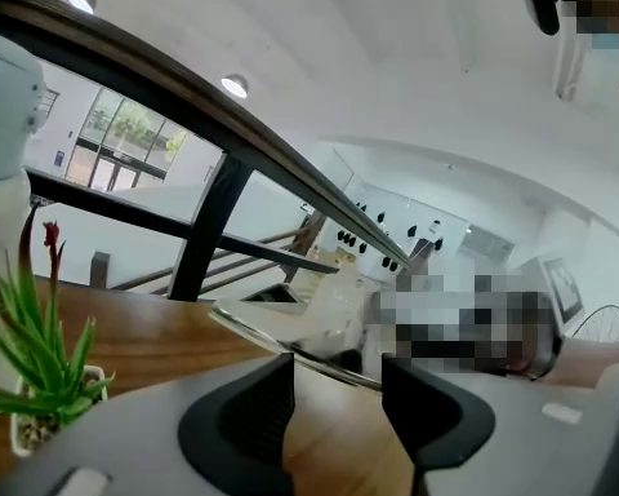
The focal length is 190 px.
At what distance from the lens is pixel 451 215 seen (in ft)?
9.903

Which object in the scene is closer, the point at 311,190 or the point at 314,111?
the point at 311,190

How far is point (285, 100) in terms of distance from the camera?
11.878 ft

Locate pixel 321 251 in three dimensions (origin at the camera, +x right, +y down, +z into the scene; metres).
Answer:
(0.260, 0.066, 4.171)

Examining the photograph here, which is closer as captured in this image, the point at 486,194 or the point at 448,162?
the point at 448,162

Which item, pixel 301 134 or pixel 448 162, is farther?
pixel 301 134

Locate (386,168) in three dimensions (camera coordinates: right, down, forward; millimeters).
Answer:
(1586, -1722, 3819)

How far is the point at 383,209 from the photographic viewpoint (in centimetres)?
387.1

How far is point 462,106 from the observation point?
146.5cm

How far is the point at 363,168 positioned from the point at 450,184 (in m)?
1.889

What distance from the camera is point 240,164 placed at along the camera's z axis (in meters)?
0.348

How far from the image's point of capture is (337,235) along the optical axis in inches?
169.66

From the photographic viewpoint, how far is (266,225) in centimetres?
218.6

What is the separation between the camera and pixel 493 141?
1222 mm

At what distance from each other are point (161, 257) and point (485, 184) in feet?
15.371

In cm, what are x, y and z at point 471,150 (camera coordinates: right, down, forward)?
(145.1, -94.9, 134.9)

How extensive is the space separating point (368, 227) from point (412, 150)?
69.28 inches

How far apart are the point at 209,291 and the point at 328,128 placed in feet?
8.629

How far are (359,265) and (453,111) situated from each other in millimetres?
3065

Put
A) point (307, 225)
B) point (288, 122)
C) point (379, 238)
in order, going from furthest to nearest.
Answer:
point (288, 122), point (307, 225), point (379, 238)

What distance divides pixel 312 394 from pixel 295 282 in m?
2.668

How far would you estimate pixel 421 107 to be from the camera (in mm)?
1772

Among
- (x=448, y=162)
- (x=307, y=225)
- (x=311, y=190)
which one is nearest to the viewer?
(x=311, y=190)
